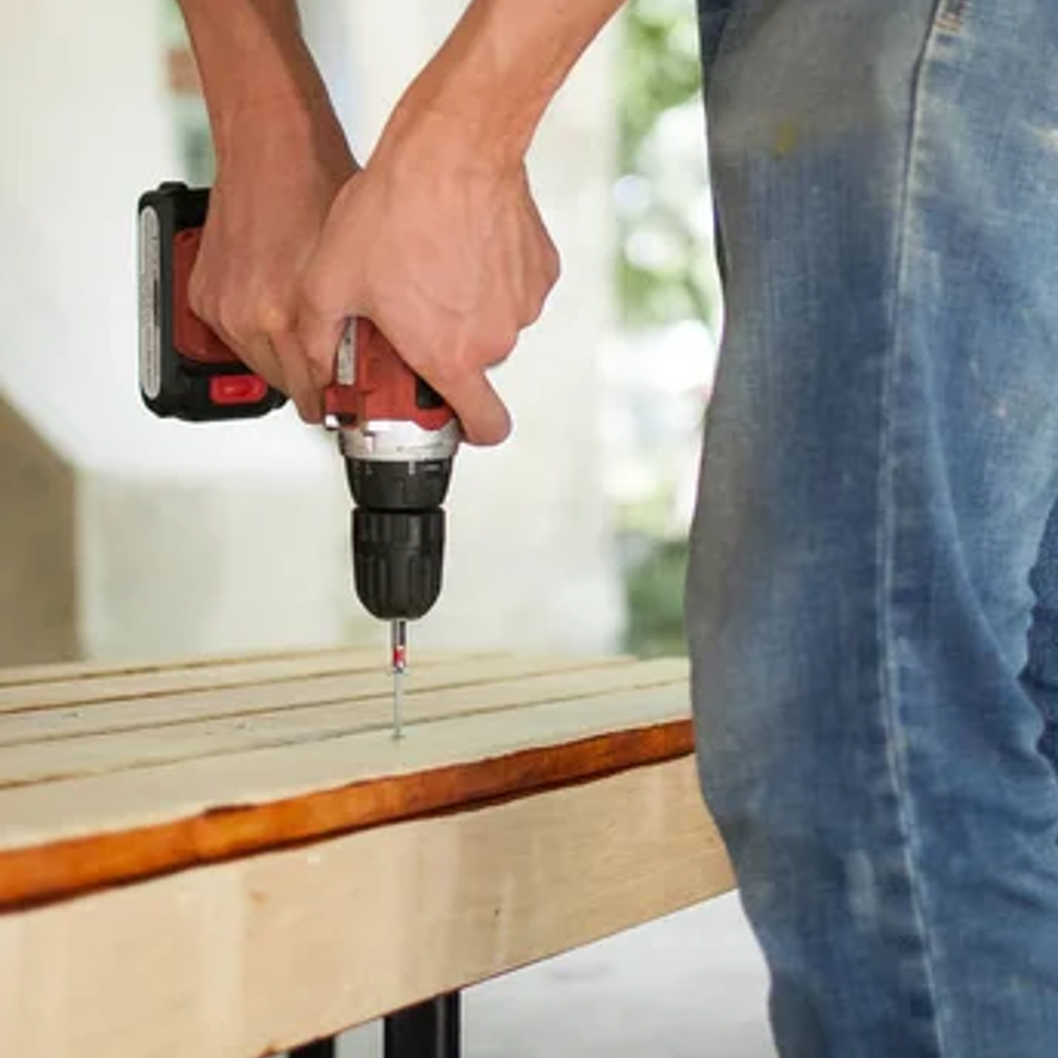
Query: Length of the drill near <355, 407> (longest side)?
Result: Around 0.20 m.
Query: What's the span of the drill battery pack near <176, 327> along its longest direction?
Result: Around 0.10 m.
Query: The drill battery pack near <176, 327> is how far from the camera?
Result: Around 1.51 m.
